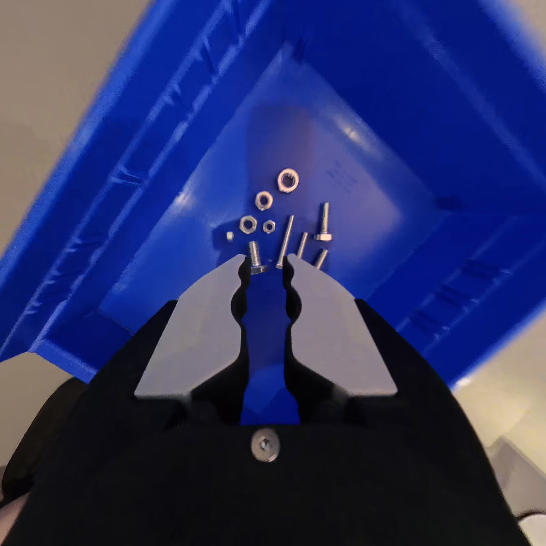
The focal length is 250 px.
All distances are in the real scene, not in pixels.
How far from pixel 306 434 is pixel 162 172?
6.34 inches

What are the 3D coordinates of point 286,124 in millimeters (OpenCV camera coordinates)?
(10, -113, 187)

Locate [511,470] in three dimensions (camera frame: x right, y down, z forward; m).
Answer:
(0.313, 0.260, 0.334)

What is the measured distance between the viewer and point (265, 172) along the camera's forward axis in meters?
0.20

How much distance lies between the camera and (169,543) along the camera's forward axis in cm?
3.9

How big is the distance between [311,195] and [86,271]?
17.0 cm

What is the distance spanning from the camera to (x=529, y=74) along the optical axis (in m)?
0.10

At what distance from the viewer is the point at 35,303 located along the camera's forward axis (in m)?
0.14

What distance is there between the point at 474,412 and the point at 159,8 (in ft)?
1.31

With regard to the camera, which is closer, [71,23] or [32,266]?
[32,266]

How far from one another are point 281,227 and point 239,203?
0.04 metres

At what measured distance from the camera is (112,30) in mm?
169

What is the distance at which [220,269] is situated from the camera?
0.371 ft

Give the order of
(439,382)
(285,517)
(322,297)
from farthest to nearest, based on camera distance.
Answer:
1. (322,297)
2. (439,382)
3. (285,517)

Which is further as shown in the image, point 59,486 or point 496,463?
point 496,463

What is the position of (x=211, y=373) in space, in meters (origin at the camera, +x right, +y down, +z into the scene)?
(-0.017, 0.028, 0.068)

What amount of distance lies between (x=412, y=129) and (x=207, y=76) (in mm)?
131

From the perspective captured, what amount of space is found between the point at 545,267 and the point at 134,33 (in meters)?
0.21

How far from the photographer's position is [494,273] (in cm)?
15.1

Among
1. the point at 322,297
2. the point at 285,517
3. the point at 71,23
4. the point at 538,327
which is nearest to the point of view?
the point at 285,517

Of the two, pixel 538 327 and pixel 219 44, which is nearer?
pixel 219 44

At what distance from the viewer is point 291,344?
0.255ft

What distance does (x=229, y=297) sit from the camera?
9.7 cm
